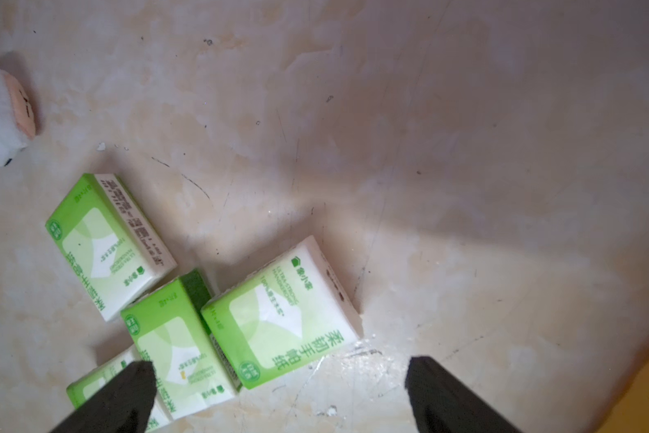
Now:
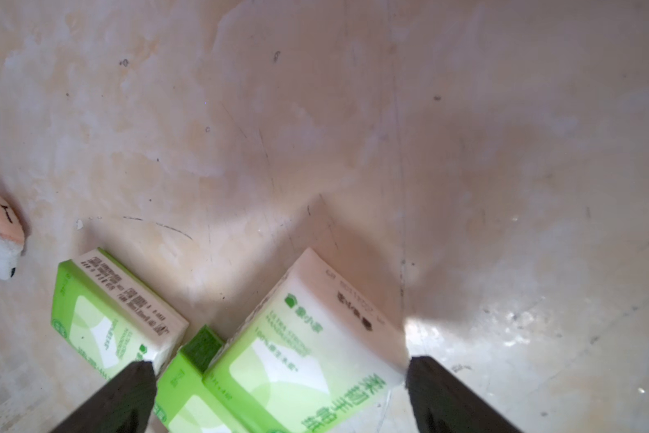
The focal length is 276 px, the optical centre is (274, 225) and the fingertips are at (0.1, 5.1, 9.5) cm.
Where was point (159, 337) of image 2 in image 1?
[156, 266]
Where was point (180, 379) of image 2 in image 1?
[169, 301]
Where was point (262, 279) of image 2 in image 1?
[257, 248]
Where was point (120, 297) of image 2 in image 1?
[129, 222]
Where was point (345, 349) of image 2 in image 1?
[323, 308]
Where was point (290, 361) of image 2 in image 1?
[280, 307]
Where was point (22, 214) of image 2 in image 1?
[38, 113]
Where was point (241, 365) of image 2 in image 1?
[240, 302]
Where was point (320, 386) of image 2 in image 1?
[296, 331]
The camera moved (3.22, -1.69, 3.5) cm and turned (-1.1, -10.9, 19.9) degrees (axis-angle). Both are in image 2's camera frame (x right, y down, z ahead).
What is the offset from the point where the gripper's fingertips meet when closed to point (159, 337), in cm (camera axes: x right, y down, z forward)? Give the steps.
Same point in image 1: (156, 266)
Lens distortion: small
With the camera's turn undone = (156, 266) rotated by (1.1, 10.9, -19.9) degrees = (232, 285)
Disparity in x = 232 − 159 = 73 px
Pixels from centre = 232 − 274 = -42 px
Depth = (focal length × move right − pixels from centre × move ahead) ÷ disparity = (276 × 3.22 − (-42) × 3.5) ÷ 73 = (888.72 − (-147)) ÷ 73 = 1035.72 ÷ 73 = 14.2 cm
Right of the camera ≈ -5.9 cm
Down from the camera ≈ 5.4 cm
Offset = (right, down, depth) − fingertips = (-5.9, 5.4, 14.2) − (0.1, 5.1, 9.5) = (-6.0, 0.3, 4.7) cm
Is that point where the fingertips would close? no
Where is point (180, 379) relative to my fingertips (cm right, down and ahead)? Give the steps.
Same point in image 1: (169, 301)
Lens distortion: small
With the camera's turn undone = (169, 301) rotated by (1.1, 10.9, -19.9) degrees = (254, 313)
Disparity in x = 254 − 180 = 74 px
Pixels from centre = 254 − 274 = -20 px
Depth = (focal length × move right − pixels from centre × move ahead) ÷ disparity = (276 × 3.22 − (-20) × 3.5) ÷ 74 = (888.72 − (-70)) ÷ 74 = 958.72 ÷ 74 = 13.0 cm
Right of the camera ≈ -4.5 cm
Down from the camera ≈ 6.8 cm
Offset = (right, down, depth) − fingertips = (-4.5, 6.8, 13.0) − (0.1, 5.1, 9.5) = (-4.6, 1.7, 3.5) cm
Is that point where the fingertips would close? no
